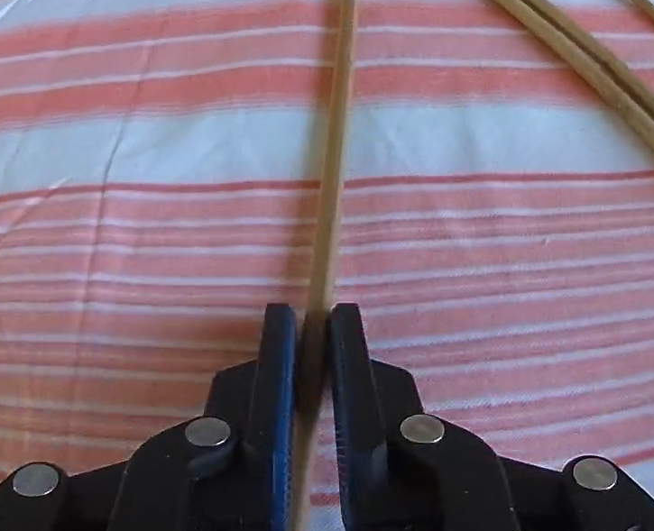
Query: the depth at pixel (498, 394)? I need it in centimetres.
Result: 12.1cm.
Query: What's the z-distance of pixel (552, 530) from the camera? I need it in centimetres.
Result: 6.9cm.
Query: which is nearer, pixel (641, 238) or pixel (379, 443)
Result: Pixel (379, 443).
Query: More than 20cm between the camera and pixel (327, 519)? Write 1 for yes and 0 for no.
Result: 0
